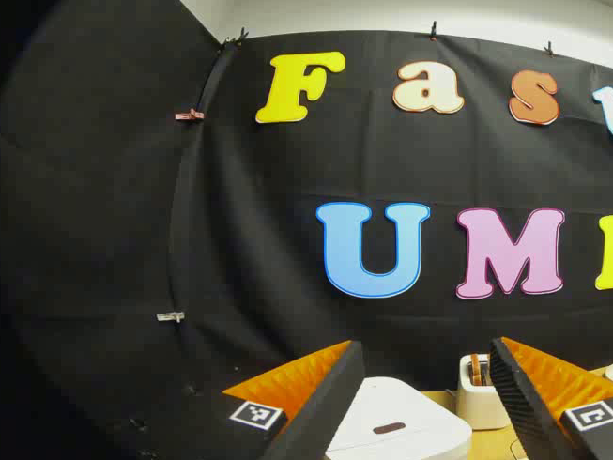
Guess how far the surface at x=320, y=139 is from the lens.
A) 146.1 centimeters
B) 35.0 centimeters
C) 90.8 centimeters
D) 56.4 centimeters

C) 90.8 centimeters

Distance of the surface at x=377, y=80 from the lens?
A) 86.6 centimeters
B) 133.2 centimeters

A) 86.6 centimeters

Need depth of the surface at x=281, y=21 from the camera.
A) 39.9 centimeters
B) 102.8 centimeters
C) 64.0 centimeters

B) 102.8 centimeters

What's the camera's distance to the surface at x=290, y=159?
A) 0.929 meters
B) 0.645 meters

A) 0.929 meters

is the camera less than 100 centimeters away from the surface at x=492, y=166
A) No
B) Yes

B) Yes

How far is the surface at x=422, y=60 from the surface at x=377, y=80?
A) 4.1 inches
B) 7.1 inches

B) 7.1 inches

